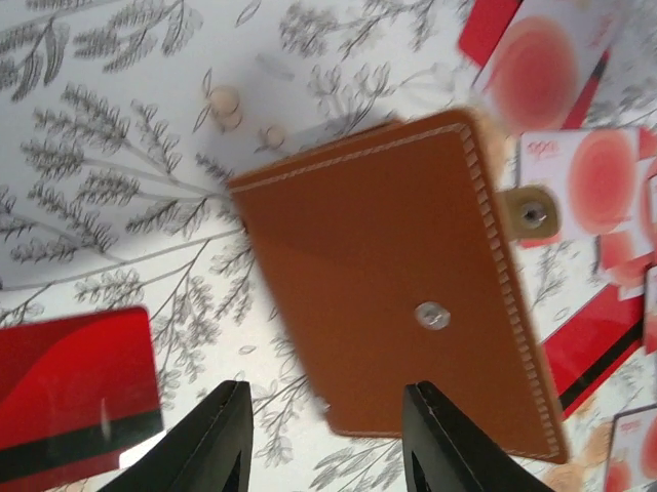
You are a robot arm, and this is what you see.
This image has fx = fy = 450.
Question: What's the range from the camera to the surface at 195,198?
Answer: 144 millimeters

Question: farther from camera: the surface at 530,148 or the surface at 198,105?
Answer: the surface at 530,148

Question: does the surface at 200,346 sit further than 350 millimeters away from the lens
Answer: nope

Question: Give me the range from the camera to the surface at 177,190.
Answer: 141 millimeters

Question: Distance of the surface at 435,164 from the lens?
Answer: 101 millimeters

Question: What distance is the surface at 25,315 from the camera at?
Answer: 127 millimeters

